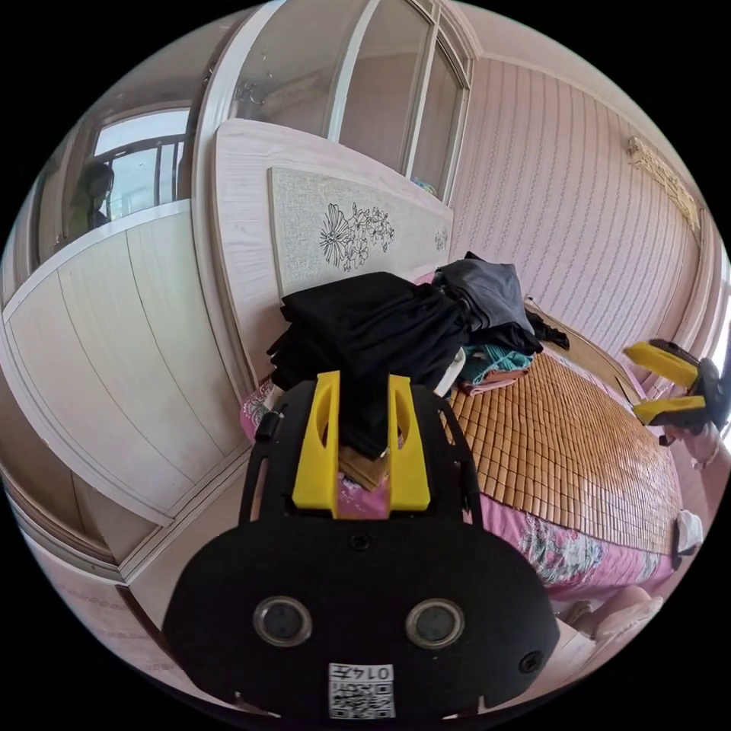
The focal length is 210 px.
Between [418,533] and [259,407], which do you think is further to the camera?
[259,407]

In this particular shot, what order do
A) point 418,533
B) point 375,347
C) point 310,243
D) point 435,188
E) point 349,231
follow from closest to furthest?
point 418,533
point 375,347
point 310,243
point 349,231
point 435,188

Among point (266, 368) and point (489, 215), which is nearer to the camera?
point (266, 368)

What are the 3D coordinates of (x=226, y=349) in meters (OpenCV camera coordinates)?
(-0.434, -0.068, 0.564)

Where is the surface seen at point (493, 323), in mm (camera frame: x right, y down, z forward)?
(292, -115, 448)

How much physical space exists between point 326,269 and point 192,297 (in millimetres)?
378

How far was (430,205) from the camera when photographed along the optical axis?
3.704ft

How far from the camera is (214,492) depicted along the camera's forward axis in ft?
2.47

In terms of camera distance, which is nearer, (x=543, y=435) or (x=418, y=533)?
(x=418, y=533)

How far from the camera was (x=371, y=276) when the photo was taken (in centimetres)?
53.5

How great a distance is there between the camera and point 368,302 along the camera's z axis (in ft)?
1.32

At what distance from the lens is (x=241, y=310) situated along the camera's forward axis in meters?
0.41

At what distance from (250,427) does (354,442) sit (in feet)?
1.08

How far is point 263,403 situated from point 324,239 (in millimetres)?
468

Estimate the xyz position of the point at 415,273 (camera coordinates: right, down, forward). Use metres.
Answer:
(0.280, -0.602, 1.216)

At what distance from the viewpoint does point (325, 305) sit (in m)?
0.38

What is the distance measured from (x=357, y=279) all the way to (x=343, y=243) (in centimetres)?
19.5

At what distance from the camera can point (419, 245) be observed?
1.13 m

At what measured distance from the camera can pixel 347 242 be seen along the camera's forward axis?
0.60 m

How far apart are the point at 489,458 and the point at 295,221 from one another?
0.73 m

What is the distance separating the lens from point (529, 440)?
0.49 m

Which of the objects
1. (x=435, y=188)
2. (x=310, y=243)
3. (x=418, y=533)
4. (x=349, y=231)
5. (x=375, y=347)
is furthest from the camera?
(x=435, y=188)

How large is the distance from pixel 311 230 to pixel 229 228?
0.22 m
